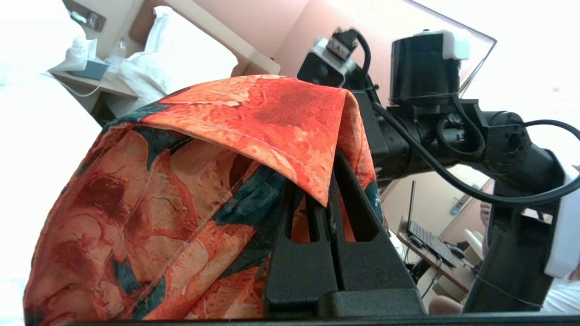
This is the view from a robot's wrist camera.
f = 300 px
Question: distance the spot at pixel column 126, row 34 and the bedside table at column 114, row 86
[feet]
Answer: Around 1.2 feet.

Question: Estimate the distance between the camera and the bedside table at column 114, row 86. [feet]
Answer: Around 4.9 feet.

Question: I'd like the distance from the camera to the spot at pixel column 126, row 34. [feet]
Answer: Around 5.4 feet.

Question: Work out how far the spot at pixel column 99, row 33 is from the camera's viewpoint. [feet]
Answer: Around 5.1 feet.

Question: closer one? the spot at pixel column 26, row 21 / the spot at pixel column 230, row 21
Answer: The spot at pixel column 26, row 21.

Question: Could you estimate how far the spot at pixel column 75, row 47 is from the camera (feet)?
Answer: Around 3.3 feet.

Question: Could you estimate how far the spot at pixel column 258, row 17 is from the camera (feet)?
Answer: Around 7.0 feet.

